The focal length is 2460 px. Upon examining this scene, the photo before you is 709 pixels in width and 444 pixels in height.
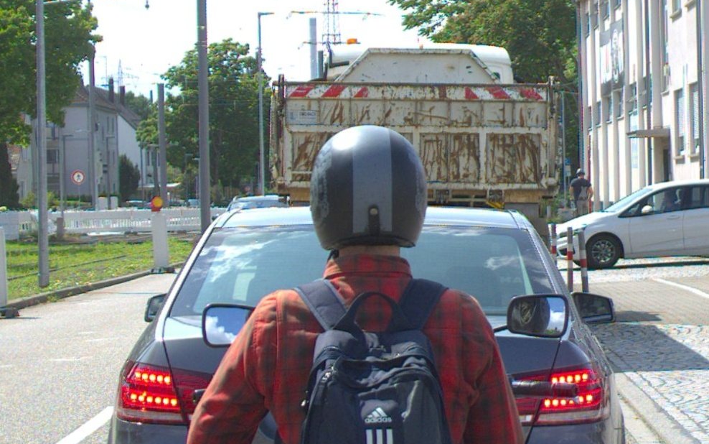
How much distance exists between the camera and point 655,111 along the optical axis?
222 feet

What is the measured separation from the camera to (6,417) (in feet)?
55.3

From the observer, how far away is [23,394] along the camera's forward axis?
18.7m

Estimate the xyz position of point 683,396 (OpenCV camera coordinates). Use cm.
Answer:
(237, 125, 1768)

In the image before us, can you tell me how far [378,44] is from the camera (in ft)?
92.6

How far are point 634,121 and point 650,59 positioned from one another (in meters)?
4.52

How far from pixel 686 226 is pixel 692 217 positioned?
8.7 inches

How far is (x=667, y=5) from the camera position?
208 ft

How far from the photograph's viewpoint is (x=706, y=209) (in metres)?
46.2

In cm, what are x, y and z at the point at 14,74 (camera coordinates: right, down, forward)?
(-1035, -447, 7561)

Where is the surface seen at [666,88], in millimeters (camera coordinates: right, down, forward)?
(7855, -3343, 61671)

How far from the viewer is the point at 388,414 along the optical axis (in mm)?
4639

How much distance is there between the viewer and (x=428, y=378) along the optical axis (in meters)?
4.71

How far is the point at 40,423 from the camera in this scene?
53.1 ft

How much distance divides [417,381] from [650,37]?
63804 mm

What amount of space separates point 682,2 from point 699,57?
460cm
